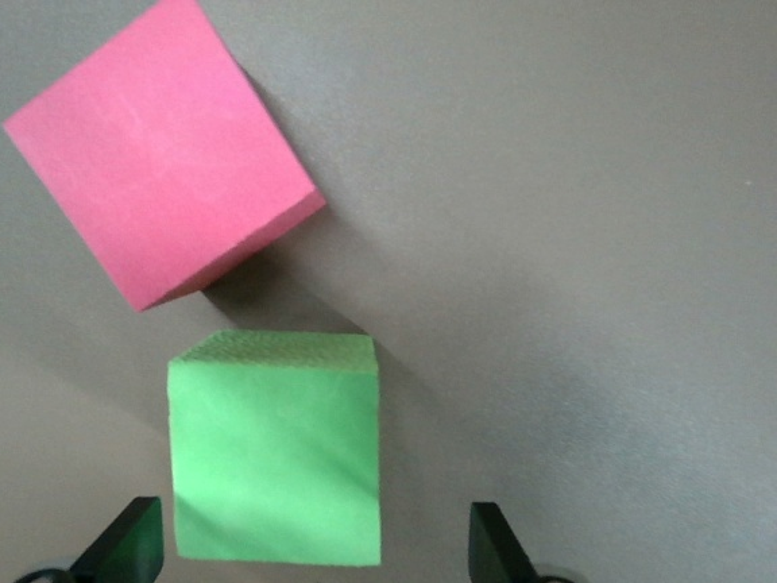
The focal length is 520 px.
- which direction should the robot hand go, and how much, to face the pink block at <154, 145> straight on
(in centimeters) No need to be exact.
- left 4 cm / up 11 cm
- Determine the left-right offset of the green block at <274, 412> from the fingertips. (in centimeters) No need to be exact.
- left 1 cm
- Which one, up or down in the camera frame, makes the tool point straight at the green block at <274, 412>?
- up
